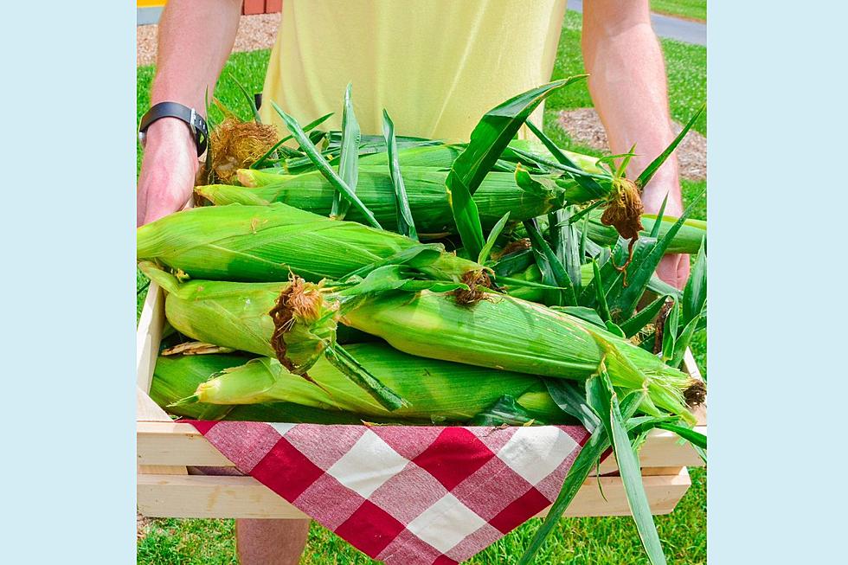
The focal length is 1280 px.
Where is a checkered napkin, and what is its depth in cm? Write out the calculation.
Pixel: (406, 480)
Endpoints: (195, 425), (558, 491)
Size in pixels = sqrt((558 - 195)^2 + (491 - 425)^2) = 369 px
Physical size ≈ 29.4 cm
Distance from the camera = focal length * physical size / size in pixels = 1280 * 29.4 / 369 = 102.0 cm
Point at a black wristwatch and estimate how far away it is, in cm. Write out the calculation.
Pixel: (178, 114)
Endpoints: (145, 113), (208, 131)
Size in pixels = sqrt((208 - 145)^2 + (131 - 113)^2) = 66 px
Physical size ≈ 6.5 cm
Distance from the camera = focal length * physical size / size in pixels = 1280 * 6.5 / 66 = 126.1 cm
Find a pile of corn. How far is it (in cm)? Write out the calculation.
Pixel: (405, 291)
Endpoints: (141, 269), (699, 312)
Size in pixels = sqrt((699 - 141)^2 + (312 - 269)^2) = 560 px
Physical size ≈ 46.3 cm
Distance from the camera = focal length * physical size / size in pixels = 1280 * 46.3 / 560 = 105.8 cm
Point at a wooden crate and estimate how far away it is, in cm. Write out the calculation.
Pixel: (266, 504)
Endpoints: (136, 447), (690, 482)
Size in pixels = sqrt((690 - 136)^2 + (482 - 447)^2) = 555 px
Physical size ≈ 46.0 cm
Distance from the camera = focal length * physical size / size in pixels = 1280 * 46.0 / 555 = 106.1 cm
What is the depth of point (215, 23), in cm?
136.3
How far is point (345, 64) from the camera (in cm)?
137.1
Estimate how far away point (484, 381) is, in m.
1.04
